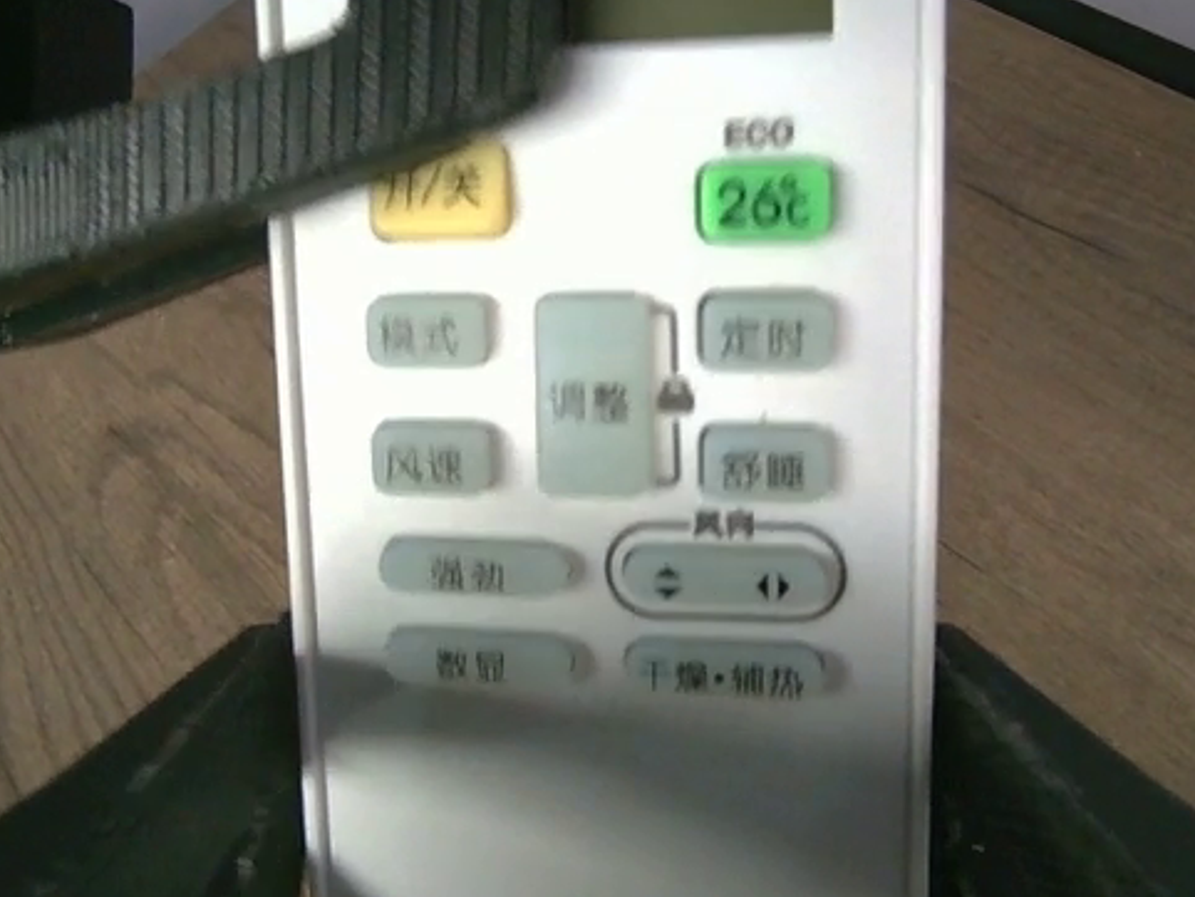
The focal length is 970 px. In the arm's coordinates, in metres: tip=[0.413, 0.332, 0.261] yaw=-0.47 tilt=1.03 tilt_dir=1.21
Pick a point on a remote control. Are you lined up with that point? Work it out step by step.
Remote control: pixel (611, 484)
Where the gripper would land if it went straight down: (646, 683)
Offset right in the picture ≈ 0.001 m
Offset up in the picture ≈ 0.009 m
Picture right, in the arm's axes = (cos(yaw), sin(yaw)) = (cos(-0.47), sin(-0.47)) = (0.892, -0.453)
Picture up, in the arm's axes = (-sin(yaw), cos(yaw)) = (0.453, 0.892)
Move = offset right × picture right + offset up × picture up = 0.001 × (0.892, -0.453) + 0.009 × (0.453, 0.892) = (0.005, 0.008) m
New position = tip + move = (0.413, 0.332) + (0.005, 0.008) = (0.418, 0.340) m
Distance to move = √(0.005² + 0.008²) = 0.009 m
Lined up (within 0.02 m)? 0.009 < 0.02, so yes
